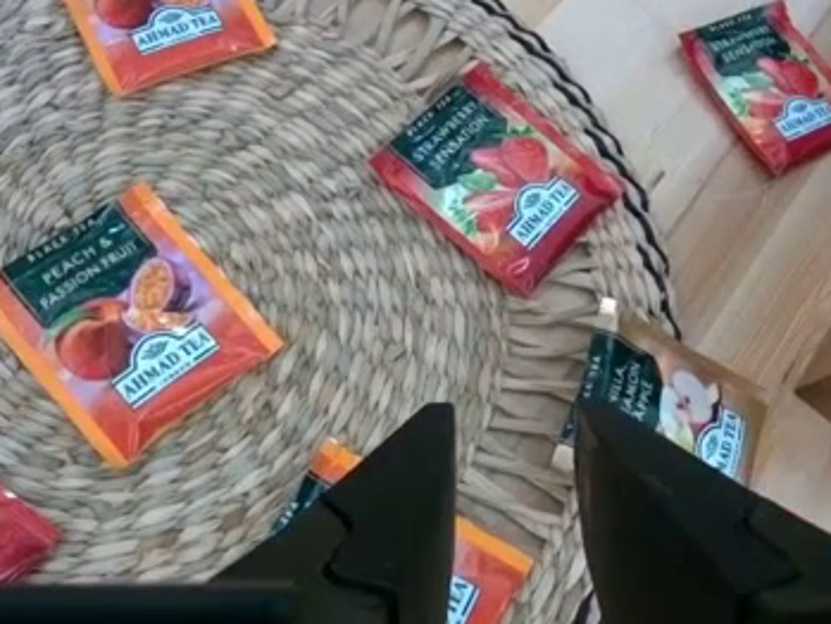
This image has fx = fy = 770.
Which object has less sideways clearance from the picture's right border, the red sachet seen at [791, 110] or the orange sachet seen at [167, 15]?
The red sachet
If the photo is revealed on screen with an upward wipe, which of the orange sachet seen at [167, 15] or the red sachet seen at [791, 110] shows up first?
The red sachet
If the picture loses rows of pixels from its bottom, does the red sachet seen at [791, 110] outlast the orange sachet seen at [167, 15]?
No
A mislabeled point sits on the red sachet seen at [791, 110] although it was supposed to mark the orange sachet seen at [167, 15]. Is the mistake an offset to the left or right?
Right
